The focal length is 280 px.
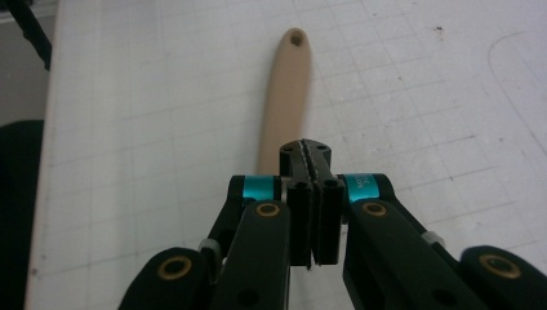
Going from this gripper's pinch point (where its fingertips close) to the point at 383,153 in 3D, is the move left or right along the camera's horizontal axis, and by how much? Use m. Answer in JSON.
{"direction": "right", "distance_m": 0.052}

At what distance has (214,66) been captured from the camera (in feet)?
0.588

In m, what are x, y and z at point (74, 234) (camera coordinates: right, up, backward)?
(-0.100, -0.040, -0.140)

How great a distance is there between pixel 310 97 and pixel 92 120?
0.429 ft

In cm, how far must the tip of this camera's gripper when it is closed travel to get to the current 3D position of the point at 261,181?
3.2

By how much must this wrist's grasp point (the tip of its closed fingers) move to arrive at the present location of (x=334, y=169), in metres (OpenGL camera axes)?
(0.024, -0.002, -0.037)

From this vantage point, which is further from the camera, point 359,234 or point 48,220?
point 48,220

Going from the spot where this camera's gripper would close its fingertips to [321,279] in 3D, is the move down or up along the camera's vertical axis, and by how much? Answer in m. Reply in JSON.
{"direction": "down", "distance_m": 0.051}

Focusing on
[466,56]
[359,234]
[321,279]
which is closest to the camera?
[359,234]

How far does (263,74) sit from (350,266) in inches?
5.26

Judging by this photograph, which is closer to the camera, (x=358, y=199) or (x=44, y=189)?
(x=358, y=199)

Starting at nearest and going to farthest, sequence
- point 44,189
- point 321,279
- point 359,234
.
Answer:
point 359,234, point 321,279, point 44,189

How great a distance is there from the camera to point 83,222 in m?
0.142

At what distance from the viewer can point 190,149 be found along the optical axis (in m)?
0.157

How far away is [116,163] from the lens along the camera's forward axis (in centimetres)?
15.4

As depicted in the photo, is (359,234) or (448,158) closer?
(359,234)

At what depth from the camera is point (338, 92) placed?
169 mm

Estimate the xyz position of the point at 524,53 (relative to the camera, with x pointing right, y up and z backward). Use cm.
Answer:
(16.1, 6.5, -17.8)

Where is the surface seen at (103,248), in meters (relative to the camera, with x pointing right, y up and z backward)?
(-0.083, -0.046, -0.137)

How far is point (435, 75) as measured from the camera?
17.3 cm

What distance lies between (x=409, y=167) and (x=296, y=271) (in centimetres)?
8.1

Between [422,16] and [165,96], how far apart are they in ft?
0.594

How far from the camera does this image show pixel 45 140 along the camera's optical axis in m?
0.162

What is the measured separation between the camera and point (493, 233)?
0.444ft

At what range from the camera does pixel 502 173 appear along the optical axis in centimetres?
14.7

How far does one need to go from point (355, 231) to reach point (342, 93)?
0.118m

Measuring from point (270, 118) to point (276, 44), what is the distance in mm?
58
